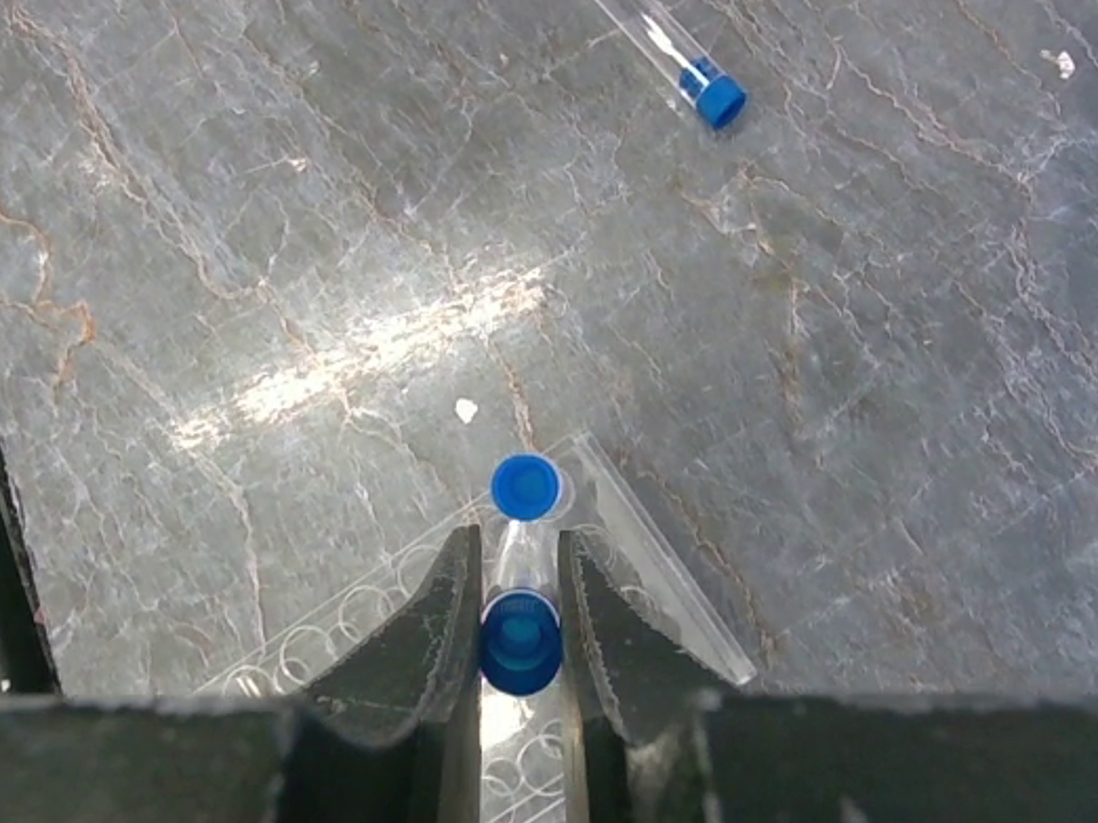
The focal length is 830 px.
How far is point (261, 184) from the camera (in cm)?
26.5
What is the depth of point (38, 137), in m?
0.28
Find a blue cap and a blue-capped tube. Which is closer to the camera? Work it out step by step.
Blue cap: at (522, 636), depth: about 12.4 cm
Blue-capped tube: at (714, 93), depth: about 24.0 cm
Compare the depths: 12.4 < 24.0
Answer: blue cap
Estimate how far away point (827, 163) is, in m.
0.24
